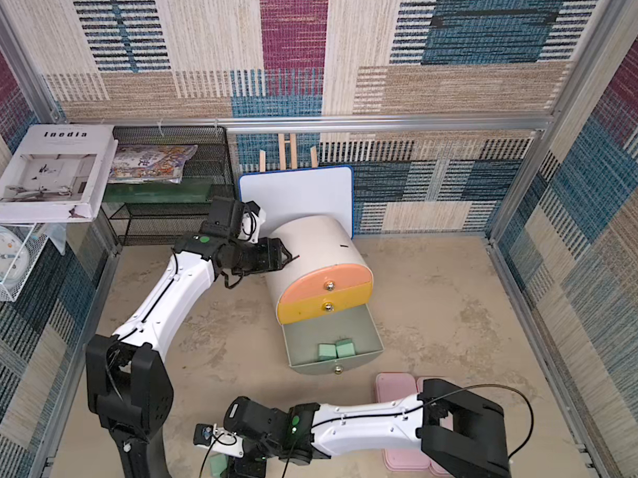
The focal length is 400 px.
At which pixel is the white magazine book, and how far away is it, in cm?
(56, 173), 76.4 cm
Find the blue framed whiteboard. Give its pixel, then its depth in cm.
(327, 192), 106.9 cm
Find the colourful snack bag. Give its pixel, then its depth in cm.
(155, 163), 85.5 cm
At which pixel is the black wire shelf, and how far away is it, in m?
(165, 182), 0.829 m
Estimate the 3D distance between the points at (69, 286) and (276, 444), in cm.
72.4
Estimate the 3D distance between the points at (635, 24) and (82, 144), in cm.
110.8
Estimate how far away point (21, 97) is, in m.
0.862
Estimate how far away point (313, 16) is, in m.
0.789
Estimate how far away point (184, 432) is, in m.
0.869
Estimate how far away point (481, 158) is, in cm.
107.3
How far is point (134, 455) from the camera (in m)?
0.558
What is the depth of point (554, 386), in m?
0.948
